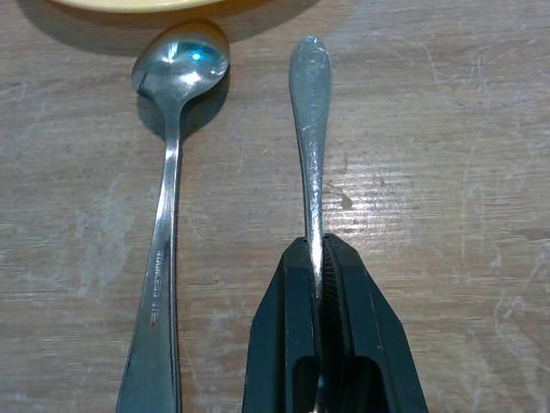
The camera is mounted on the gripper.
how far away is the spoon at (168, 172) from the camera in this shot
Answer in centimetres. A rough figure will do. 13 cm
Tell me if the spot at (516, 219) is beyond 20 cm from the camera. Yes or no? no
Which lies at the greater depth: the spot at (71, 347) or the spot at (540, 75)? the spot at (540, 75)
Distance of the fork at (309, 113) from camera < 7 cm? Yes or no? no
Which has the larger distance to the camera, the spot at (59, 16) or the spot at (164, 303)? the spot at (59, 16)
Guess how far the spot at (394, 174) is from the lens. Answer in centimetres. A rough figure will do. 13 cm
